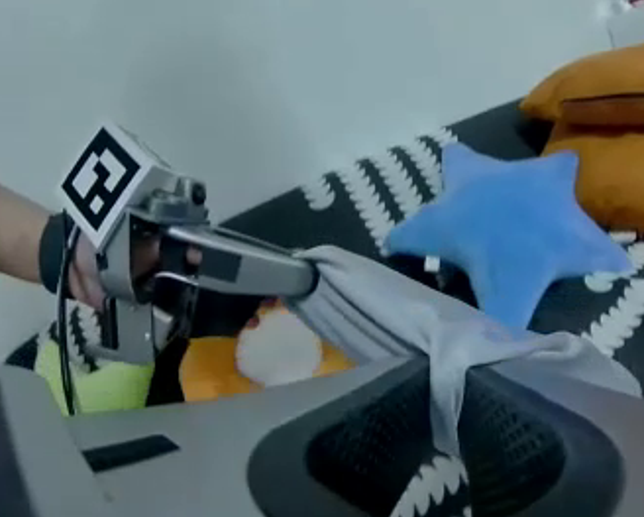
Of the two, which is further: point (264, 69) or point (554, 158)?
point (264, 69)

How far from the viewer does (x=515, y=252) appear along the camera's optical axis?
1.107 ft

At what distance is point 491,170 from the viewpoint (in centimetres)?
38.1

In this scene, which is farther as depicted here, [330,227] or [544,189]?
[330,227]

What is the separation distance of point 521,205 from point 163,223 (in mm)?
397

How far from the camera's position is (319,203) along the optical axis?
51.6 cm

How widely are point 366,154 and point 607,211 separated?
46.2 cm

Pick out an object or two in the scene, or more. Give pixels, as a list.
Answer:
- shorts [381,307]
- grey cloth [448,411]

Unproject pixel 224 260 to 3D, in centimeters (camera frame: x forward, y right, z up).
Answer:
(20.1, -6.1, -0.2)

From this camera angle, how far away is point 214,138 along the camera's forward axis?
534 millimetres

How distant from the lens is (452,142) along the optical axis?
496 millimetres

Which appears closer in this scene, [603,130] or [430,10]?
[603,130]

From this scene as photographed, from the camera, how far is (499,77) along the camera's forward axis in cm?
54.9

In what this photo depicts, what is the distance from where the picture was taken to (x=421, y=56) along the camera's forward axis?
0.525 metres

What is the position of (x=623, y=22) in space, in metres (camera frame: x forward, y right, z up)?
(0.452, 0.961, 0.808)

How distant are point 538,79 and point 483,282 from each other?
64.8 cm

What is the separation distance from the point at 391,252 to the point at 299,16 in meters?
0.487

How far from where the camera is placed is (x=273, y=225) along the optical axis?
0.519 m
